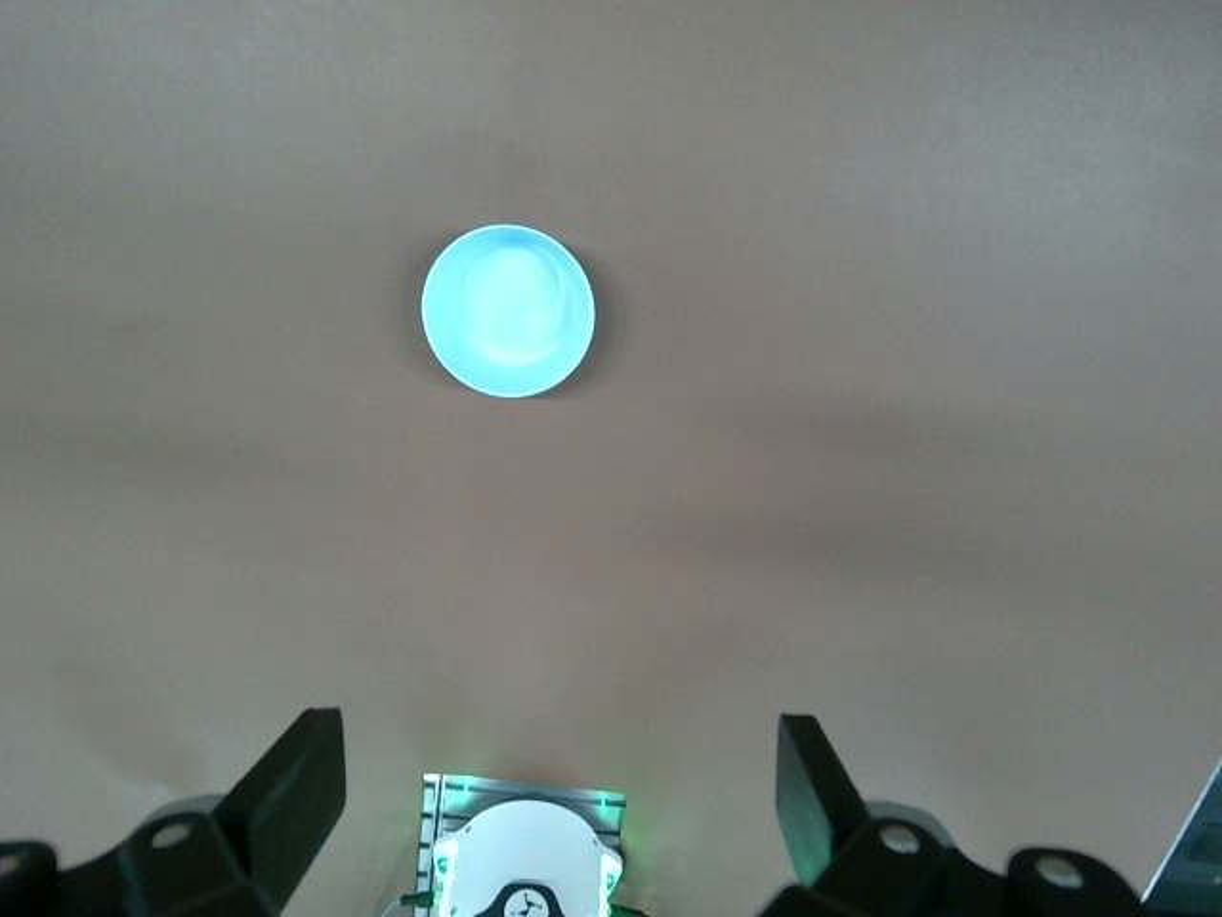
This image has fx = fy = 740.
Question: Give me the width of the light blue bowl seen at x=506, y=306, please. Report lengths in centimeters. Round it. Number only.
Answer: 12

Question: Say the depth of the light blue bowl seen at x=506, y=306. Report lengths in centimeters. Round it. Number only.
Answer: 56

